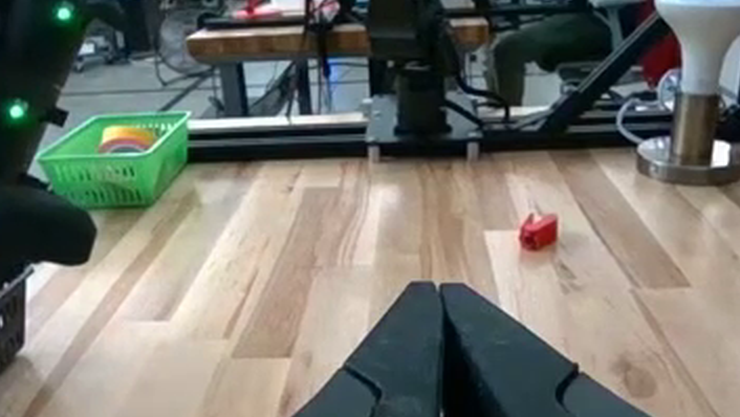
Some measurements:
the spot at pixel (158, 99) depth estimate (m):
3.374
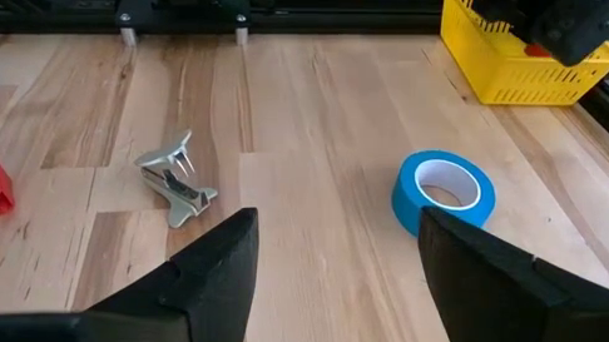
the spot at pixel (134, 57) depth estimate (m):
0.368
